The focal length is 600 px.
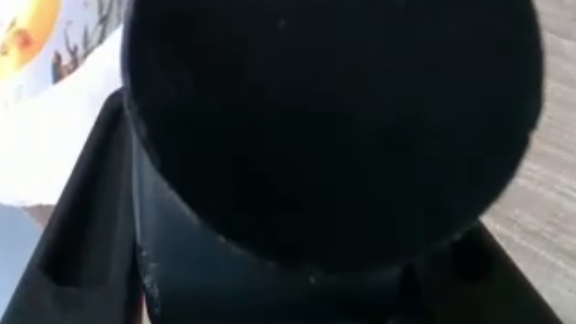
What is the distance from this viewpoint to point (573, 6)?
0.784 ft

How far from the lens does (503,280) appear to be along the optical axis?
0.296 feet

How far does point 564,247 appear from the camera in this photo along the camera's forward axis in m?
0.23

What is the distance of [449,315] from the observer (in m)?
0.08

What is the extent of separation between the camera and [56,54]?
30.2 cm

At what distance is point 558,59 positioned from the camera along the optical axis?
0.24m

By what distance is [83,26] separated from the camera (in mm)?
309

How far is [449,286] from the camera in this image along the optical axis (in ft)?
0.28
